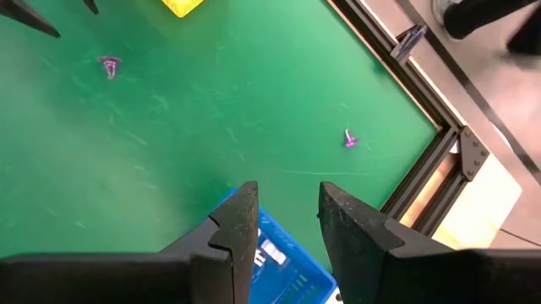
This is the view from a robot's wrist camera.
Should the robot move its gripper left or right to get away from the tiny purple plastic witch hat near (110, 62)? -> right
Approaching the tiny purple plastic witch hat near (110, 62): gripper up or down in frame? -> up
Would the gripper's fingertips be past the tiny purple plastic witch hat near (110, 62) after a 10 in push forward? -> yes
